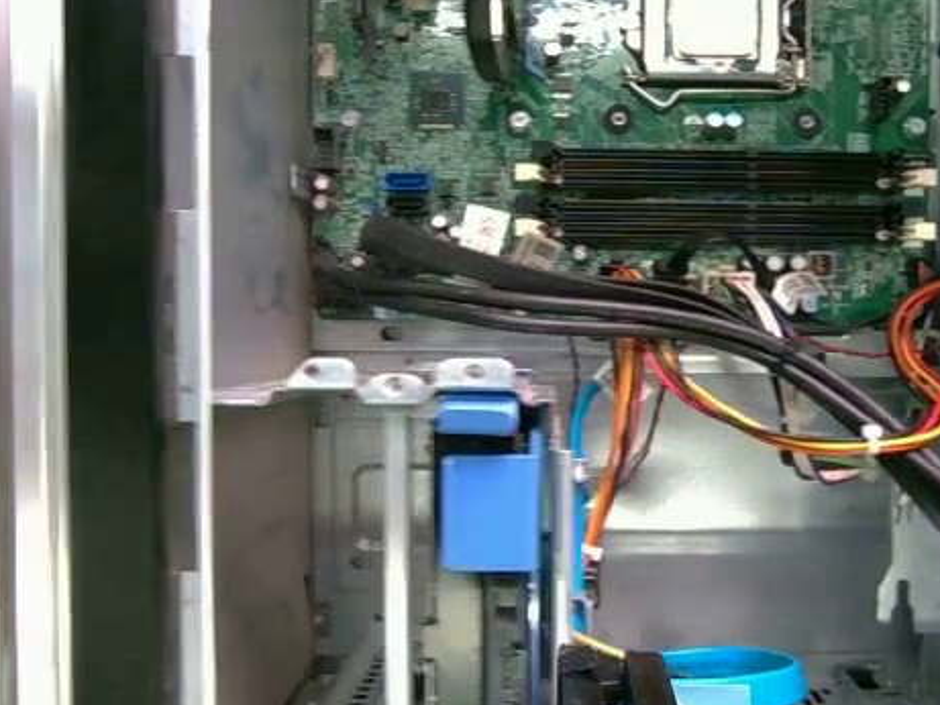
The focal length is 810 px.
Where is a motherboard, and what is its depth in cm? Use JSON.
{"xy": [657, 68], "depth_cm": 31.3}
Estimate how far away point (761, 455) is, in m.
0.34
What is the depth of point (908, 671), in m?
0.34
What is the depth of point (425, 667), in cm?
18.6
